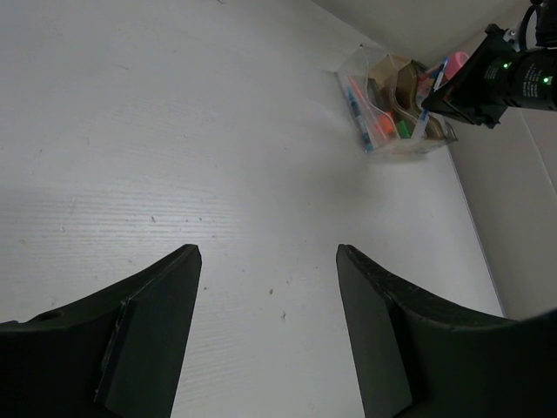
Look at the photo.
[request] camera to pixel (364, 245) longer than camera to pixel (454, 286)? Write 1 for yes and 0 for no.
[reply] 0
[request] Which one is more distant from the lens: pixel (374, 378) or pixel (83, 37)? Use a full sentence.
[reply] From the camera's viewpoint, the farther of pixel (374, 378) and pixel (83, 37) is pixel (83, 37).
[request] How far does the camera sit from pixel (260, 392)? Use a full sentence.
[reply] Pixel (260, 392) sits 29.0 centimetres from the camera.
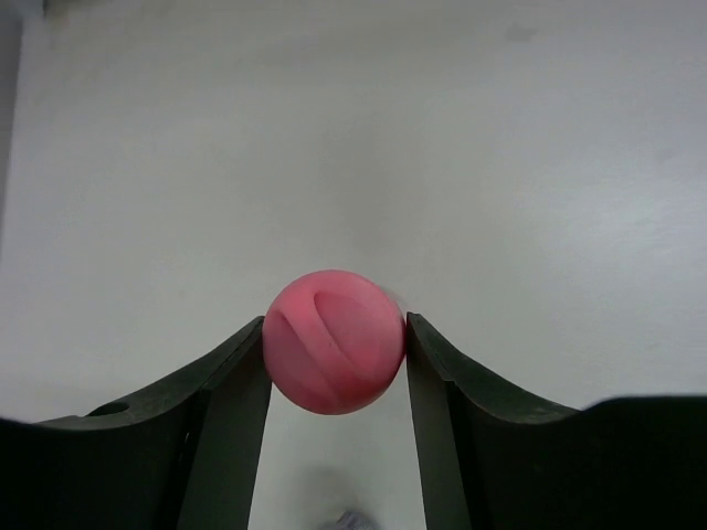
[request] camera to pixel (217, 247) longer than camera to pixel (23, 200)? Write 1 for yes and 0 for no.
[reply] 0
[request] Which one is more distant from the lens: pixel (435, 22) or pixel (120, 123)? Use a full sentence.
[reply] From the camera's viewpoint, the farther of pixel (435, 22) and pixel (120, 123) is pixel (120, 123).
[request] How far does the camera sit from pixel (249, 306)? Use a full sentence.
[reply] Pixel (249, 306) sits 34.5 centimetres from the camera.
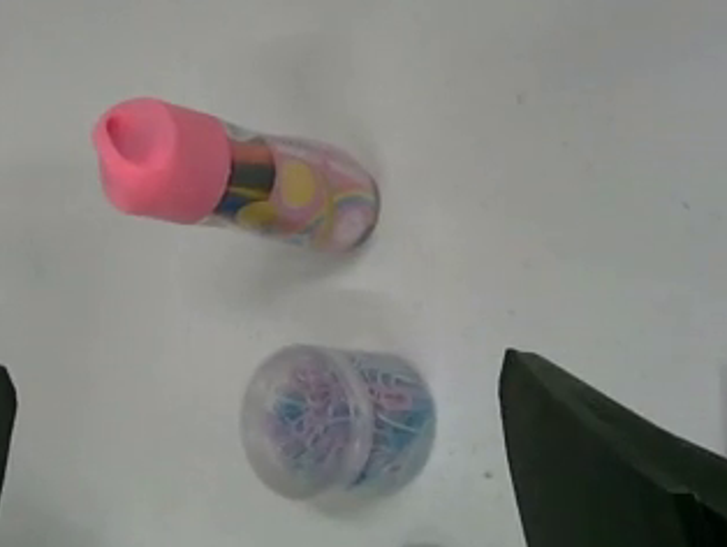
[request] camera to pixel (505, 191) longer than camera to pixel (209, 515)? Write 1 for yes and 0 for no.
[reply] 0
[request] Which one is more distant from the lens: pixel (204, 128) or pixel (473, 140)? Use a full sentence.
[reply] From the camera's viewpoint, the farther of pixel (204, 128) and pixel (473, 140) is pixel (473, 140).
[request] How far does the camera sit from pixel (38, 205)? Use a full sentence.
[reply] Pixel (38, 205) sits 55.4 centimetres from the camera.
